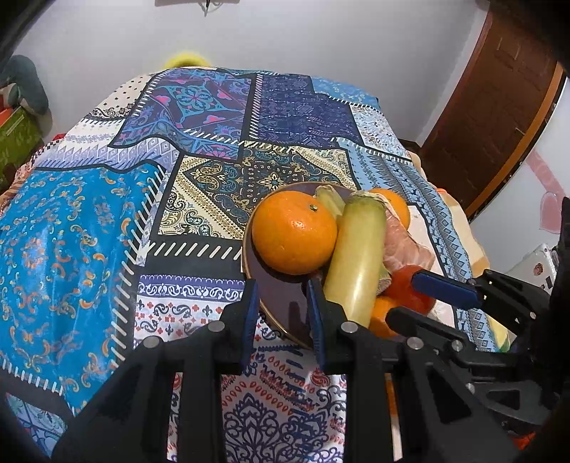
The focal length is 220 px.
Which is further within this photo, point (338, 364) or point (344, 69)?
point (344, 69)

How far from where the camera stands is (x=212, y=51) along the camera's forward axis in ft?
2.57

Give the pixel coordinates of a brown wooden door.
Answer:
(492,118)

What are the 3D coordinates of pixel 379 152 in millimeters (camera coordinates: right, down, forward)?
(176, -147, 370)

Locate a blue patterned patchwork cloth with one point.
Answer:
[71, 232]

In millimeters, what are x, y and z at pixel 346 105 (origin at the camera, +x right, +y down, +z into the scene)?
(132, -272, 413)

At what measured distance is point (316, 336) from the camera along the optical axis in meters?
0.08

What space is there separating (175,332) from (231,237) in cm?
9.5

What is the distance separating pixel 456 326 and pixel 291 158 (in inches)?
12.44

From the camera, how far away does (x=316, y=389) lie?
0.13m

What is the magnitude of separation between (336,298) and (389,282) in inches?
2.55

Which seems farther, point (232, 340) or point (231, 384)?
point (231, 384)

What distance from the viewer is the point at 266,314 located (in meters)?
0.14

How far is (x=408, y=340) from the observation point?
6.5cm

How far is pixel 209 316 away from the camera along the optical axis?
14.4cm

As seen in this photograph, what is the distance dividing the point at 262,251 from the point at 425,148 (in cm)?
228.2

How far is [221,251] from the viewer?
0.18 meters

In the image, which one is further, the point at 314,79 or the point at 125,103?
the point at 314,79

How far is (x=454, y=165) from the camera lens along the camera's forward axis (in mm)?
1475
